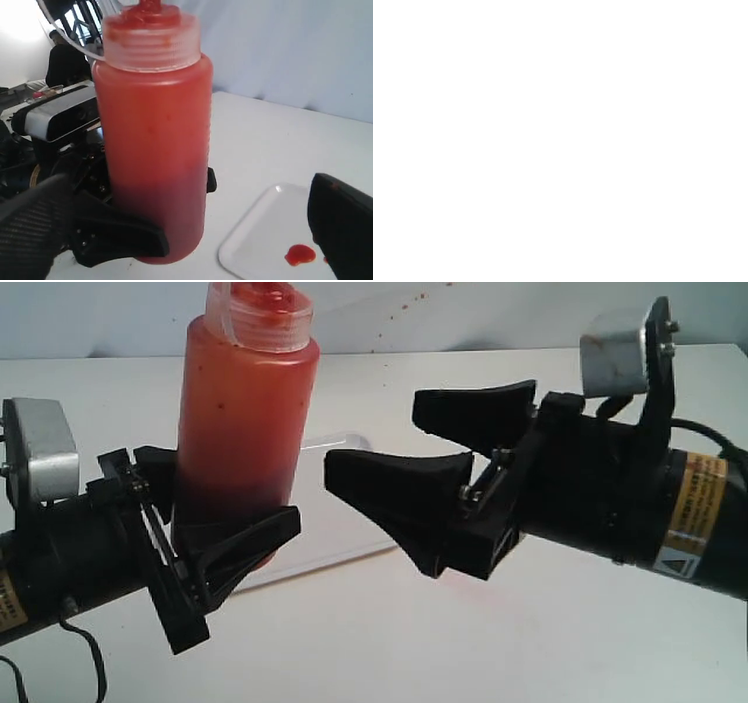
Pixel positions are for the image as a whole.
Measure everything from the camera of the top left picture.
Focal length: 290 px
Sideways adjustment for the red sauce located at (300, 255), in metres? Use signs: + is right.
0.156
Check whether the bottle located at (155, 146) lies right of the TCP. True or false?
false
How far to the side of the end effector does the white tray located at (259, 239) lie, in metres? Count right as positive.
0.112
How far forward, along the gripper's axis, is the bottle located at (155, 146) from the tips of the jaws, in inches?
1.6
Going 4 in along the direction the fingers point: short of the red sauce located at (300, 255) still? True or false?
true
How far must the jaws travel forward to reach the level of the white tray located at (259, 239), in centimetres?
25.0
